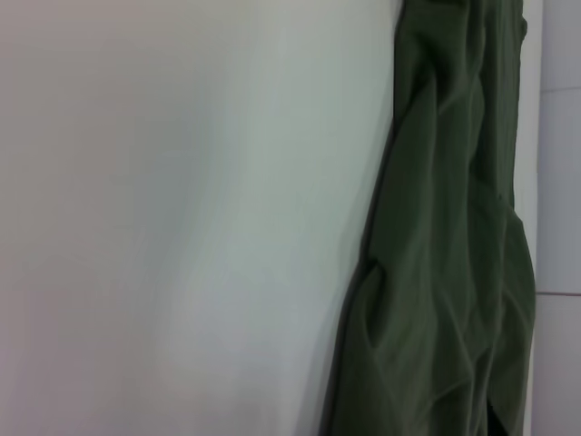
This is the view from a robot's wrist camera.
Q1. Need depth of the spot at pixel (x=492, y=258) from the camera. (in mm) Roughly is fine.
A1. About 380 mm from the camera.

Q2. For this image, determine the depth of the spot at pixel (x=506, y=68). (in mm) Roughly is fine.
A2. Around 603 mm.

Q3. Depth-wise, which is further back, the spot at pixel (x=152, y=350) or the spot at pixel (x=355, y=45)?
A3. It would be the spot at pixel (x=355, y=45).

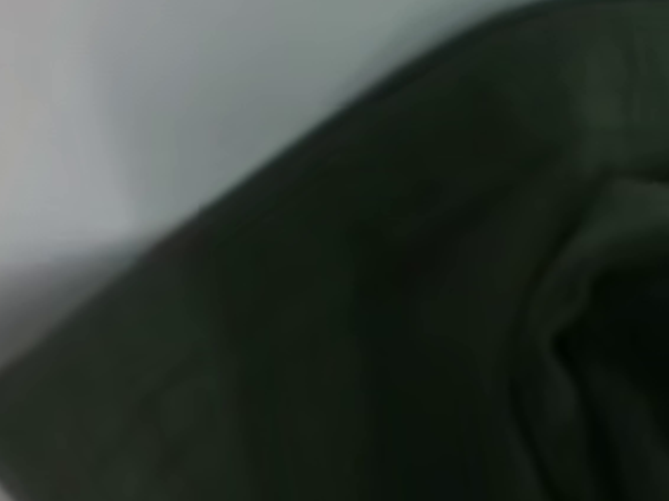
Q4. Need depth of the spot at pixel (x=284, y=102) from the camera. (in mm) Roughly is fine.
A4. About 190 mm from the camera.

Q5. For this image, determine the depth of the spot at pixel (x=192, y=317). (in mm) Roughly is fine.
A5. Around 179 mm.

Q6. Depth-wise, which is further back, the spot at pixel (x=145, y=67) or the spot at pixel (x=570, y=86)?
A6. It would be the spot at pixel (x=570, y=86).

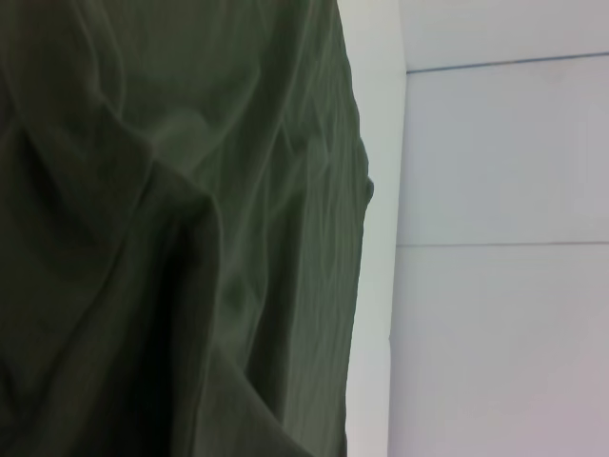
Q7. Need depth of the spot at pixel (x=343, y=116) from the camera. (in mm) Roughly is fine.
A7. About 546 mm from the camera.

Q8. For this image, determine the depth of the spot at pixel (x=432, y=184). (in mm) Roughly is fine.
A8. Around 1045 mm.

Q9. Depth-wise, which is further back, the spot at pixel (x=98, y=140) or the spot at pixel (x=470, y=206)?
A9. It would be the spot at pixel (x=470, y=206).

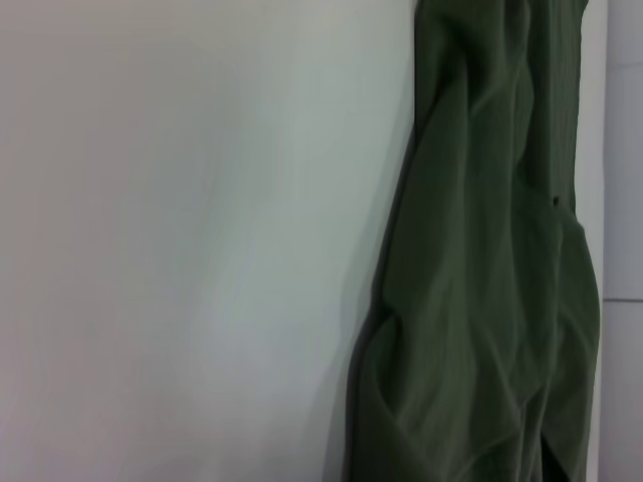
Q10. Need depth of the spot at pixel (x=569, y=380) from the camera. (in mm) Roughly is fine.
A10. About 437 mm from the camera.

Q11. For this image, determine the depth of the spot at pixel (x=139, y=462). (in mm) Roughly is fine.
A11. Around 114 mm.

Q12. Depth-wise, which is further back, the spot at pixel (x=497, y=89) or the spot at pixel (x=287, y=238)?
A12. It would be the spot at pixel (x=497, y=89).

